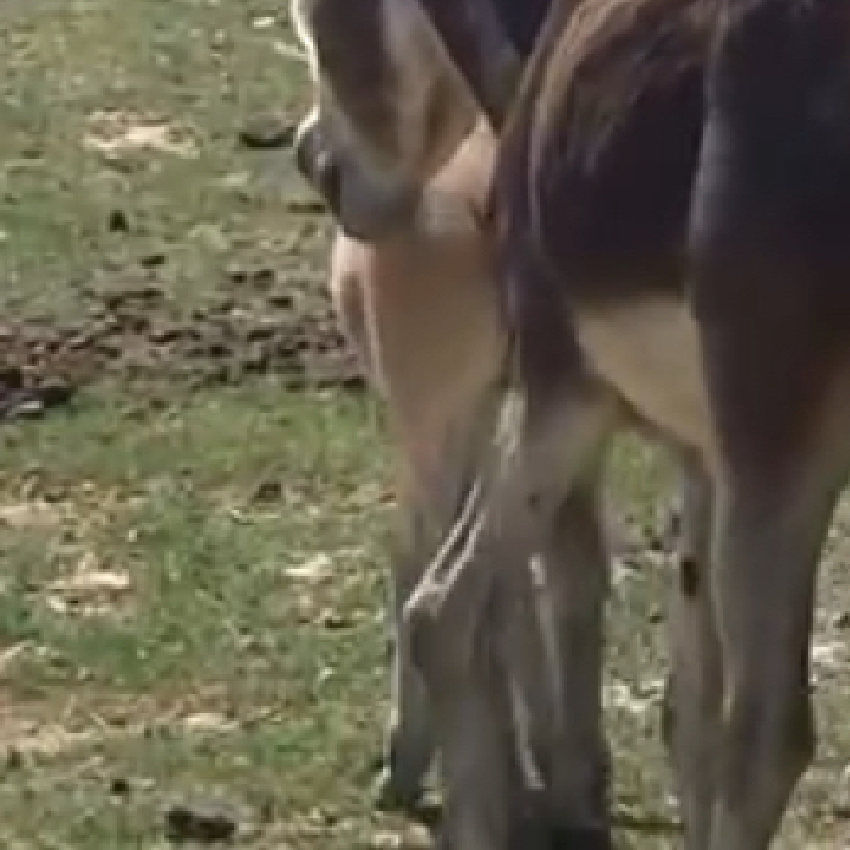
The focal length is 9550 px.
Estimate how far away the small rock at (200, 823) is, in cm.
1725.0
